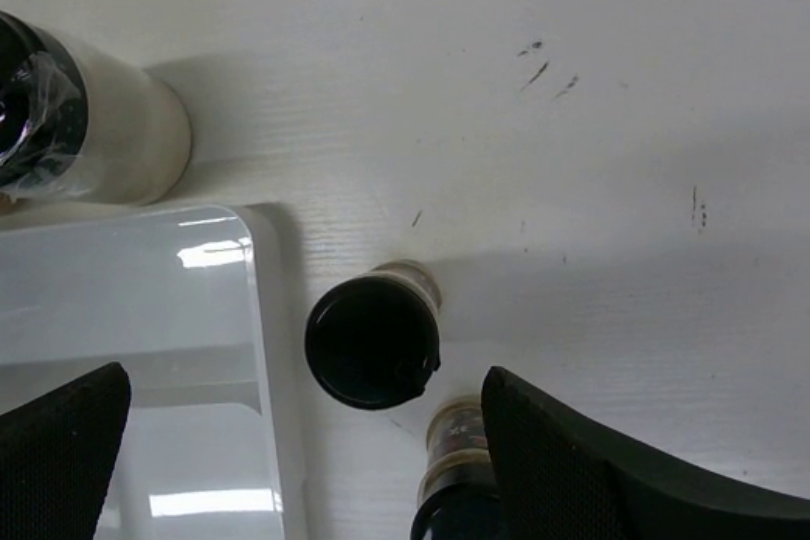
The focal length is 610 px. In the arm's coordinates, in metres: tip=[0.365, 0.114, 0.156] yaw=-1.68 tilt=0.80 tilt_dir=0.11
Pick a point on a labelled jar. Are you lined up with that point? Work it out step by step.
Labelled jar: pixel (373, 339)
Going straight down, the gripper lands at: (336, 351)
Gap right in the image ~ 0.012 m
Gap up in the image ~ 0.004 m
Image right, in the arm's axes = (cos(yaw), sin(yaw)) = (cos(-1.68), sin(-1.68)) = (-0.109, -0.994)
Image up, in the arm's axes = (-sin(yaw), cos(yaw)) = (0.994, -0.109)
Move = gap right * image right + gap up * image up = 0.012 * (-0.109, -0.994) + 0.004 * (0.994, -0.109) = (0.003, -0.012) m
Goal = tip + move = (0.365, 0.114) + (0.003, -0.012) = (0.368, 0.102) m
Distance to move = sqrt(0.003**2 + (-0.012)**2) = 0.012 m
Lined up (within 0.02 m)? 0.012 < 0.02, so yes
